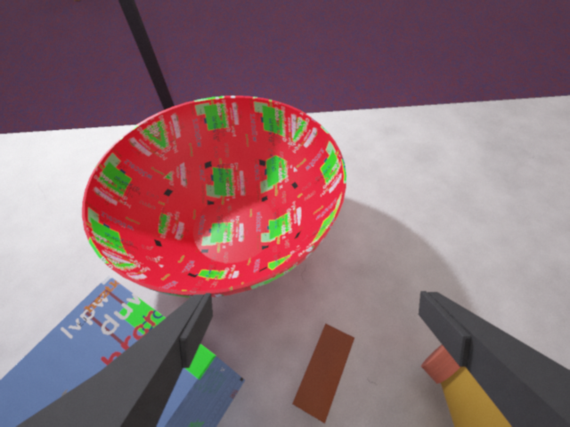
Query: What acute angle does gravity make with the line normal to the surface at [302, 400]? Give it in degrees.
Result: Approximately 0 deg.
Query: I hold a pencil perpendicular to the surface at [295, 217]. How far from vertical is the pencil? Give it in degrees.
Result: Approximately 44 deg.
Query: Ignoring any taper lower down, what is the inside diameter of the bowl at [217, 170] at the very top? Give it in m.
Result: Approximately 0.209m.
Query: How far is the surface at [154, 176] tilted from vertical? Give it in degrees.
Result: Approximately 37 deg.
